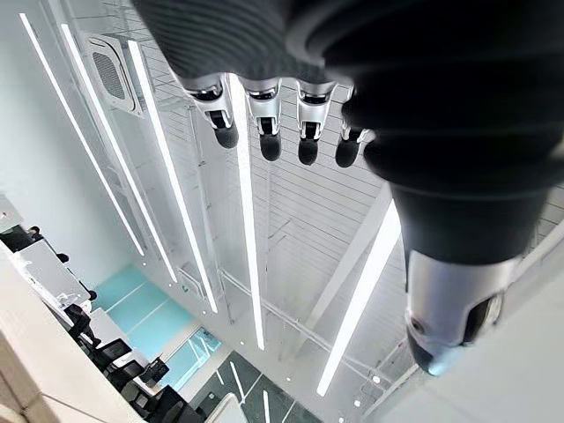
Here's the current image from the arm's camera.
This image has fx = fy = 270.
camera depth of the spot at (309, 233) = 286.0 centimeters.
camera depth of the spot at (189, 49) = 7.4 centimeters.
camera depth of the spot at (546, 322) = 176.6 centimeters.
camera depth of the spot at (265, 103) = 13.4 centimeters.
